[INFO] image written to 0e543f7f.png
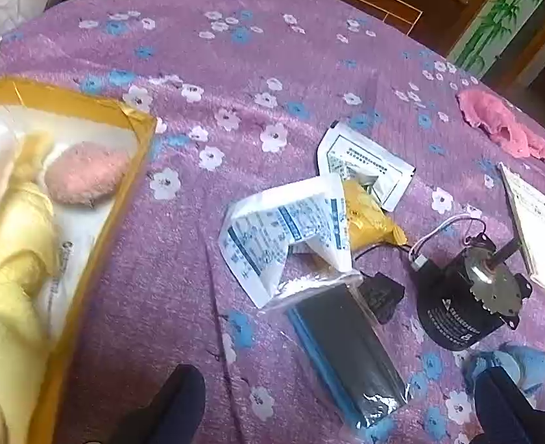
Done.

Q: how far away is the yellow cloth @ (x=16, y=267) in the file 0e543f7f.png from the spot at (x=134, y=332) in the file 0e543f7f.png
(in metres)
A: 0.077 metres
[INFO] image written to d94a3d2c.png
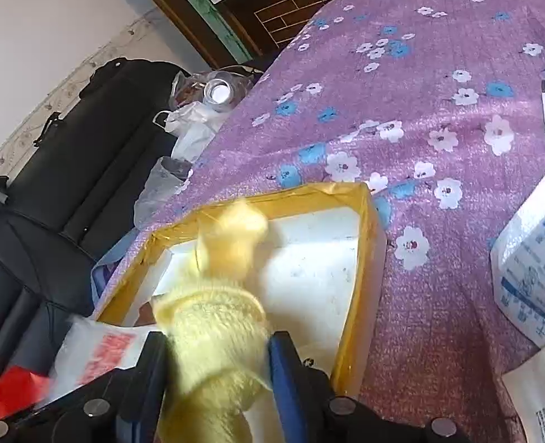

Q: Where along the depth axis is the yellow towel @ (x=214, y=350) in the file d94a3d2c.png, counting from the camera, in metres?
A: 0.112 metres
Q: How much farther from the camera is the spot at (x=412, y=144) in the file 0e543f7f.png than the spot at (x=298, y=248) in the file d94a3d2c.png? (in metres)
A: 0.194 metres
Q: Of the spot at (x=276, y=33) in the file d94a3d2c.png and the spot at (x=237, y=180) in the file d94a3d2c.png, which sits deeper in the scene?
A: the spot at (x=276, y=33) in the file d94a3d2c.png
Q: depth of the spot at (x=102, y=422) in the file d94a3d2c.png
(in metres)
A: 0.061 metres
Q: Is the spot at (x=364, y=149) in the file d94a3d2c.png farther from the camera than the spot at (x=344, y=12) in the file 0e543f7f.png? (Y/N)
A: N
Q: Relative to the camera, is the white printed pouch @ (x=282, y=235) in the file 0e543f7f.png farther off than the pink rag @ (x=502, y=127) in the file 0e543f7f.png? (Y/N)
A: N
